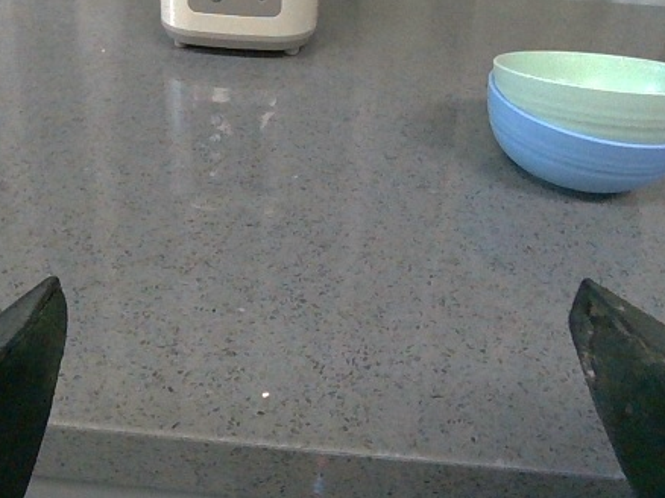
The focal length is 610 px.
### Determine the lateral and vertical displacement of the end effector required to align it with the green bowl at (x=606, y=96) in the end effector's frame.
You'd move 18.7 cm to the right and 6.2 cm down.

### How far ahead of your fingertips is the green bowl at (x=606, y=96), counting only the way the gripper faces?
23.5 cm in the pointing direction.

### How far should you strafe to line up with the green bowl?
About 18.7 cm to the right.

